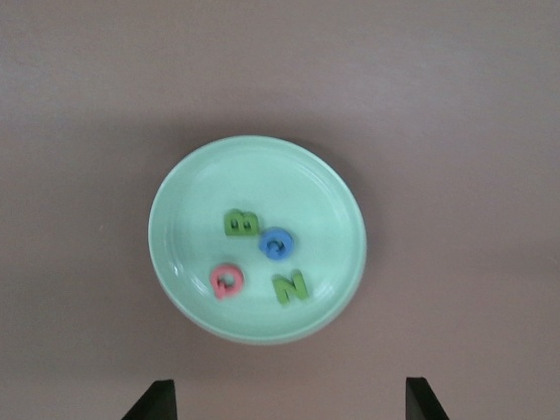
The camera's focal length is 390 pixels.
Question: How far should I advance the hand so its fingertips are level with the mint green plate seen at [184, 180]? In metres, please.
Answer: Approx. 0.192 m.

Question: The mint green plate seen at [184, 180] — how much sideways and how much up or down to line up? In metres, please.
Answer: Left by 0.104 m, up by 0.093 m.

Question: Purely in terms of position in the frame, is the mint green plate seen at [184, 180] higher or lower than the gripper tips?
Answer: Higher.

